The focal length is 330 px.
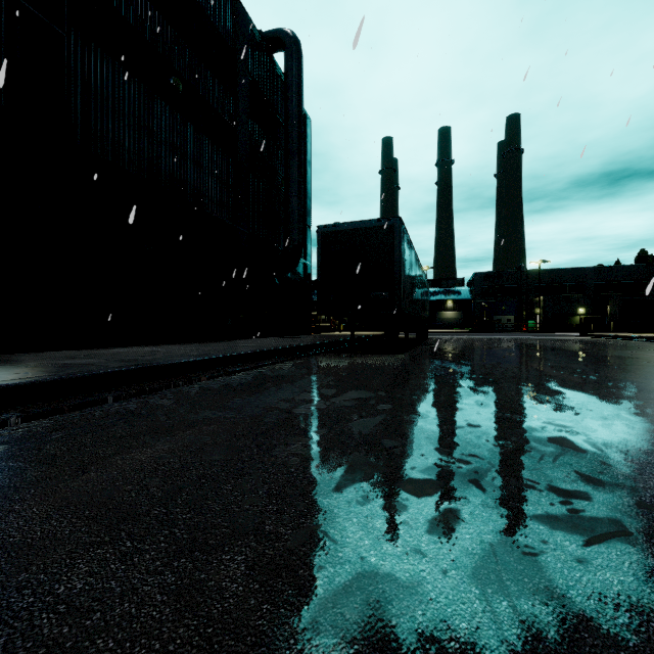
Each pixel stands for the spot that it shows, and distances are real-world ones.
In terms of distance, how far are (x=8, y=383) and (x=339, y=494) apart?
3338mm

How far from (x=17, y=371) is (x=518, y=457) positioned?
5.40m

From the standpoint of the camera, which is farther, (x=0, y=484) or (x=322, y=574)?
(x=0, y=484)

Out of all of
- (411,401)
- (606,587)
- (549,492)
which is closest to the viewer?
(606,587)

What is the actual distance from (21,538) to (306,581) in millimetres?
1132

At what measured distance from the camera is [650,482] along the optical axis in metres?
1.71

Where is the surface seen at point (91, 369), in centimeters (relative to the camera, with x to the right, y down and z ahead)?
(-305, 55, 423)

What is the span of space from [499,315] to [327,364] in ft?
185

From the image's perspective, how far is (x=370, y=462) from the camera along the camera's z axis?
197 cm

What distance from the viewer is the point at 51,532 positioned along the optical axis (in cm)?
129

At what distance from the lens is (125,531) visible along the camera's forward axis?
1.30 m

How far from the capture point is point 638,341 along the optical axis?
17984mm

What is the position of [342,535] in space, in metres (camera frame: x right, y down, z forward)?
(0.06, 0.82, 1.28)

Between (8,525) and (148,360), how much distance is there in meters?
4.39

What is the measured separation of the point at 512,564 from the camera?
1.12m

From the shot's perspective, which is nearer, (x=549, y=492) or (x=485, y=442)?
(x=549, y=492)

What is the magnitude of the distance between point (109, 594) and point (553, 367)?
7.67 metres

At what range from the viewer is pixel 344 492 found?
5.30 feet

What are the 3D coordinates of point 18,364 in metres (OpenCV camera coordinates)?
(-4.53, 0.55, 4.81)

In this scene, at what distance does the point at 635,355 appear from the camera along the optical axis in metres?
9.48

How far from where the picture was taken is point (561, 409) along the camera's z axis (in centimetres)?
324

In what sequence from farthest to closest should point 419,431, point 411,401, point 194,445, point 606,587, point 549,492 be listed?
point 411,401, point 419,431, point 194,445, point 549,492, point 606,587

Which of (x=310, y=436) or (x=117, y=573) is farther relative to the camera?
(x=310, y=436)
